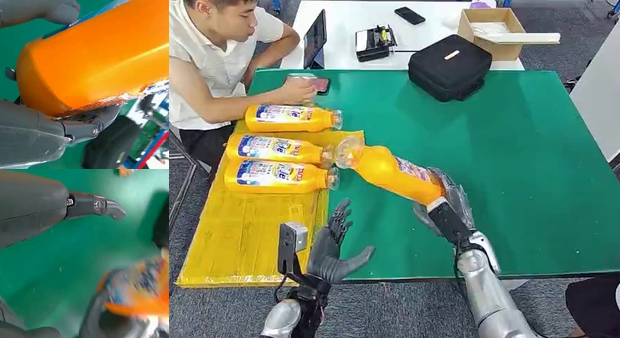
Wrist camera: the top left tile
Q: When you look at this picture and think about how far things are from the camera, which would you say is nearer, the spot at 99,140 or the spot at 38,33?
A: The spot at 38,33.
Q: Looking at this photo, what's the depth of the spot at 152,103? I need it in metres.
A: 0.763 m.
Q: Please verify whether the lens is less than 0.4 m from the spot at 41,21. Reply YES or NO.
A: YES.
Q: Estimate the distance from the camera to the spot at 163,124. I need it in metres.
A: 2.089 m.
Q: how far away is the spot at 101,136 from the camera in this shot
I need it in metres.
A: 0.537 m.
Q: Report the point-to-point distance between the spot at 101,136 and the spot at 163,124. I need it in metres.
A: 1.904 m.
